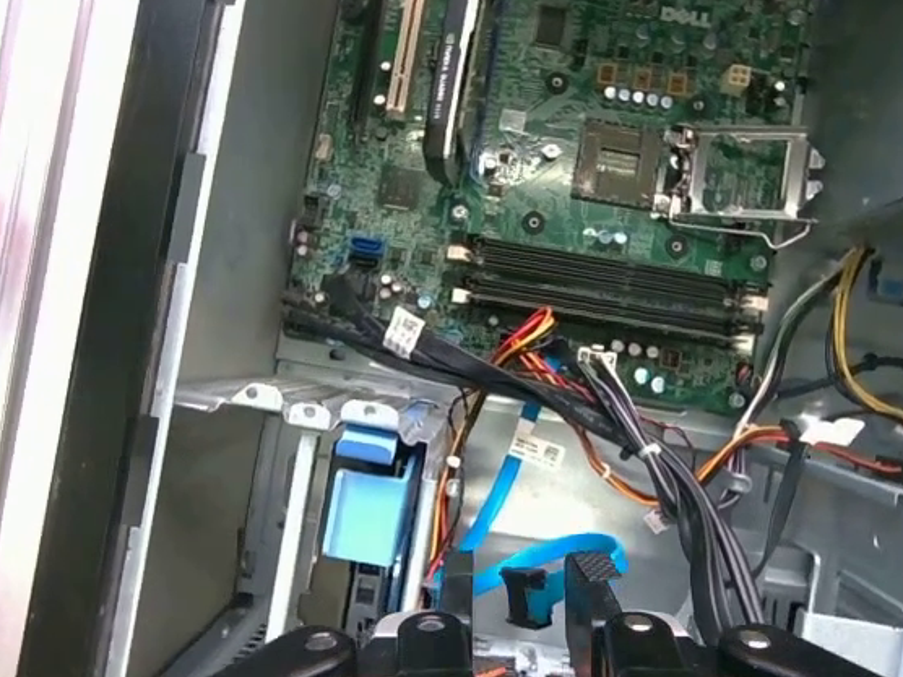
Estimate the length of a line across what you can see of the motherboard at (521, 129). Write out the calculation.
True size ≈ 25.2 cm
Edge pixels: (325, 89), (815, 189)
Size in the image = √((815 − 325)² + (189 − 89)²) = 500 px
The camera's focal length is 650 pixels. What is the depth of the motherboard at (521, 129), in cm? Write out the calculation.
Depth = focal length × true size / size in the image = 650 × 25.2 / 500 = 32.8 cm
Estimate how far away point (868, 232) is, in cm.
29.4
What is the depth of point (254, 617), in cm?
32.4
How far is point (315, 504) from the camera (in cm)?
20.1
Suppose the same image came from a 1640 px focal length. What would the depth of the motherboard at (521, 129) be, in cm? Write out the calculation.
Depth = focal length × true size / size in the image = 1640 × 25.2 / 500 = 82.7 cm
